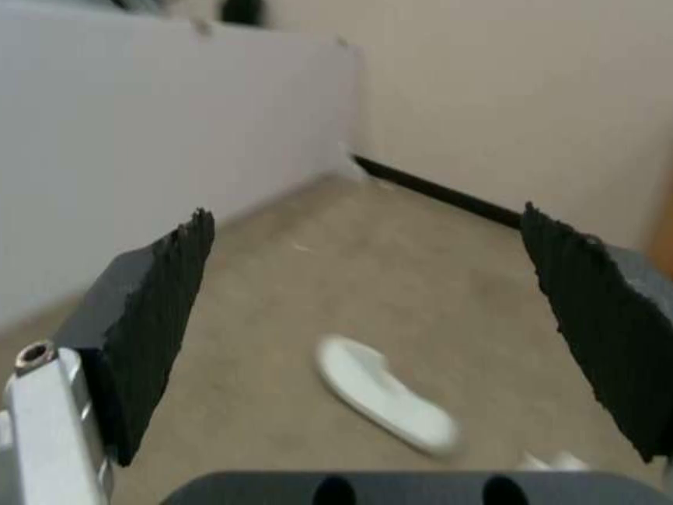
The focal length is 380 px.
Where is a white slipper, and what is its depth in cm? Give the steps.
Location: (385, 396)
Edge pixels: (368, 418), (398, 380)
Apparent size = √((398 − 368)² + (418 − 380)²) = 48 px
Physical size ≈ 8.6 cm
Depth = focal length × physical size / apparent size = 380 × 8.6 / 48 = 68.1 cm
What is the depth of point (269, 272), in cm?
93.1
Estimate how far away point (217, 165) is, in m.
0.983
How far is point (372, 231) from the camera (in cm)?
121.0
